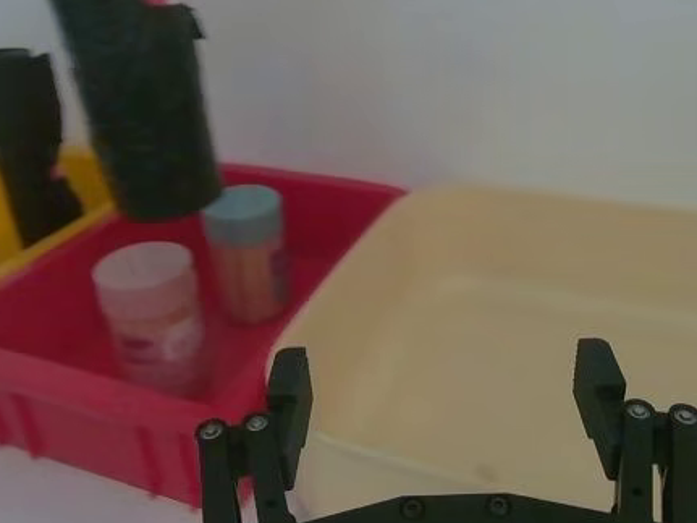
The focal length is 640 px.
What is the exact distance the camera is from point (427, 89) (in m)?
0.429

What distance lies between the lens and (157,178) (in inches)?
10.35

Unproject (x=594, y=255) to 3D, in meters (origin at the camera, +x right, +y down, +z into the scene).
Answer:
(0.168, -0.004, 0.420)

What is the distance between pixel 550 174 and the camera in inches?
16.58

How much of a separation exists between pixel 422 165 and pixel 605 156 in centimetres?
13.0

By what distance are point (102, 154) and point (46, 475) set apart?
0.172m

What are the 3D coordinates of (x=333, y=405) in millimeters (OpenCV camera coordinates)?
(-7, 77, 348)

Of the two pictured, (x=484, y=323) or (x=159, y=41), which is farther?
(x=484, y=323)

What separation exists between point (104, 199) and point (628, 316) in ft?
1.349

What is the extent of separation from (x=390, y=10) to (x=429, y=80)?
52 millimetres

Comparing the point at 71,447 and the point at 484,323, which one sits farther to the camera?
the point at 484,323

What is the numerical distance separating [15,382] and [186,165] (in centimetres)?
12.4

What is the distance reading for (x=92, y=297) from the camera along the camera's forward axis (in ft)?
1.385

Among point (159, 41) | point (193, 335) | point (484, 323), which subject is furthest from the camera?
point (484, 323)

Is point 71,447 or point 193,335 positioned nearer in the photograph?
point 71,447

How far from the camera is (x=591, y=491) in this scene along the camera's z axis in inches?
12.07

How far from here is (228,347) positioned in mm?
410

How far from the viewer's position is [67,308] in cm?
40.6

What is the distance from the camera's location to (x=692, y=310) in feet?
1.320

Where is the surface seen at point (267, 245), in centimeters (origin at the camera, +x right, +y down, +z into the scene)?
(-5.0, -1.1, 40.5)

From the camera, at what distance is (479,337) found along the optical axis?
0.407m

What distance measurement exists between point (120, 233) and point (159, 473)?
189 mm

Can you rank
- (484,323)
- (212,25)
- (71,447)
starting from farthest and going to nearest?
(212,25) → (484,323) → (71,447)
